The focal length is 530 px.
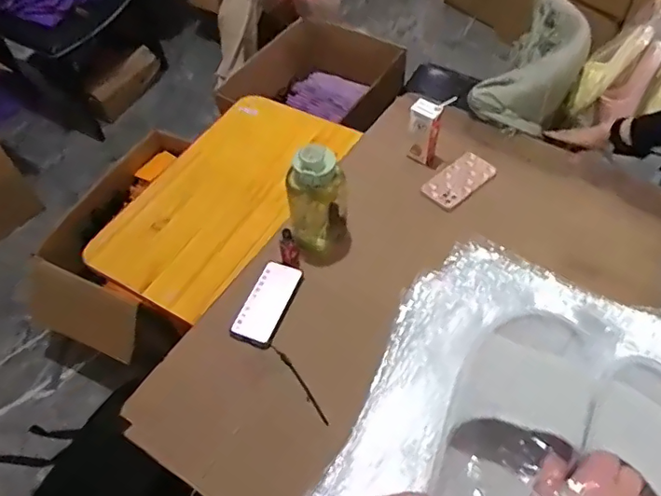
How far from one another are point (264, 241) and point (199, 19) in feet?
6.133

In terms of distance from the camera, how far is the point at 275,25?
230.2 centimetres

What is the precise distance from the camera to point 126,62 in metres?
2.271

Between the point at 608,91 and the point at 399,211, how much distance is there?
613mm

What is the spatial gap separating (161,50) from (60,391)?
5.304 feet

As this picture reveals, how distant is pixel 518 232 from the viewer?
4.136 ft

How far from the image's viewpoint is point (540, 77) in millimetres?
1253

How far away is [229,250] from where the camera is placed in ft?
3.525

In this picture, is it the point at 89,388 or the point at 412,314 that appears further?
the point at 89,388

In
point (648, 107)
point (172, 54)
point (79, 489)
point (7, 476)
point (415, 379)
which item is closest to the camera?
point (415, 379)

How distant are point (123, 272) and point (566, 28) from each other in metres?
1.287

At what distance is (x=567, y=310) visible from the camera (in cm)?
62.9

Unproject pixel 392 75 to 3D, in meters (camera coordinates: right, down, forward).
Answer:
(0.183, -0.504, 1.564)

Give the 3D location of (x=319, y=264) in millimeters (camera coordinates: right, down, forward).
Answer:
(-22, 32, 1042)

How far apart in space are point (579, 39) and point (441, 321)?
1.018 metres

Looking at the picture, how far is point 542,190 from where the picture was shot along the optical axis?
123.2 cm

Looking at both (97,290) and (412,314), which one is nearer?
(412,314)

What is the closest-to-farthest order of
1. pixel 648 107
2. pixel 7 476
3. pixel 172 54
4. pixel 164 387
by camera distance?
1. pixel 164 387
2. pixel 648 107
3. pixel 7 476
4. pixel 172 54

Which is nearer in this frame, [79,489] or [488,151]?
[79,489]

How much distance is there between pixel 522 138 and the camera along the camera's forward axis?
122.8 cm

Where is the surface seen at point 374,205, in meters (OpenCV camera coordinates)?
(0.107, -0.103, 1.298)

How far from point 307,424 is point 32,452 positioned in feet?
3.760

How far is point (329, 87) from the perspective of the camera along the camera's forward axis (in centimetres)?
184.7
